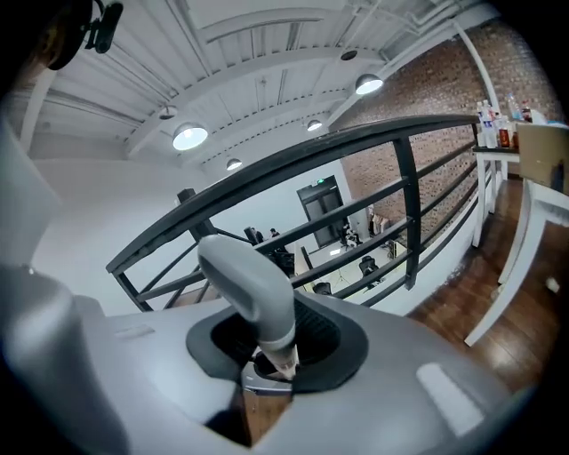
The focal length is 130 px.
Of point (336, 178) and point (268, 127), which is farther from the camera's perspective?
point (336, 178)

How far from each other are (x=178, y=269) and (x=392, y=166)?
5.617 metres

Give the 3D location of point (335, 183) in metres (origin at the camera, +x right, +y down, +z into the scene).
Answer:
(2.441, -1.776, 5.678)

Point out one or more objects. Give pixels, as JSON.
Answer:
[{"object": "grey curved plastic handle", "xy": [254, 275]}]

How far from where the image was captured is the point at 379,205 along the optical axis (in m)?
4.245

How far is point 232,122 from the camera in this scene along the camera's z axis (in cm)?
296.0

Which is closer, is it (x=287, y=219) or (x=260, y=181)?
(x=260, y=181)

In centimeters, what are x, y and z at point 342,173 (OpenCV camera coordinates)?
(275.6, -221.1, 553.7)

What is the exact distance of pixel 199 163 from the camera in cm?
428.8

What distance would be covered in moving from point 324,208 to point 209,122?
5.278m

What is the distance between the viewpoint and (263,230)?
5612 millimetres

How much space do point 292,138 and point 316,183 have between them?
2121 mm

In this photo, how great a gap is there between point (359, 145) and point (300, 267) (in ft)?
11.584

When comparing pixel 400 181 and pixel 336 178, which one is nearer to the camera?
pixel 400 181

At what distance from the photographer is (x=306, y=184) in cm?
541.2

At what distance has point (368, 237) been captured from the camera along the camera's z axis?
17.061 ft

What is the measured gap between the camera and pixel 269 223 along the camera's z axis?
18.340 feet

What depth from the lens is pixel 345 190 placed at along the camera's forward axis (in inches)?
227.27
